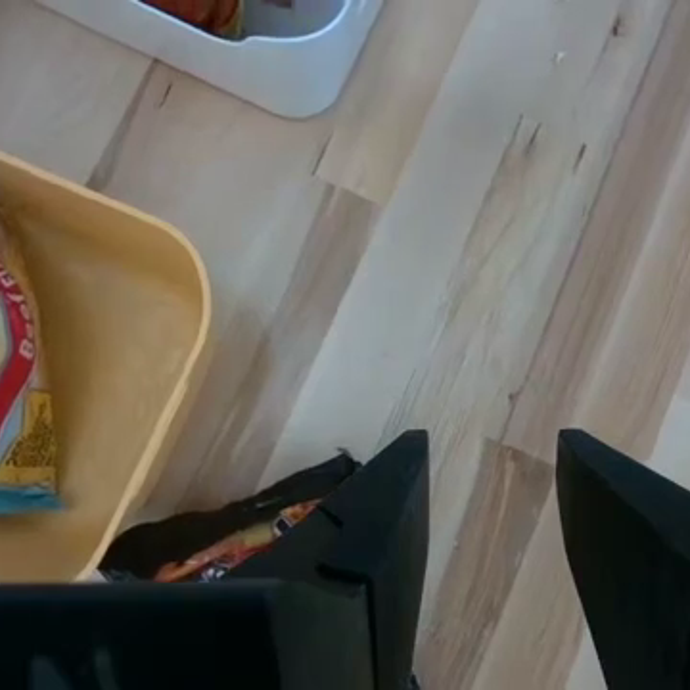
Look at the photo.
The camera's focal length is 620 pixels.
Distance the end effector must still advance to draw level with the white bin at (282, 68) (cm)? Digits only. Answer: 18.3
How far should the end effector advance along its axis to be level with the dark red-black Maruchan packet (cm)? Digits only. Answer: 10.8
Gripper needs to go left or right to reach the white bin? Answer: left
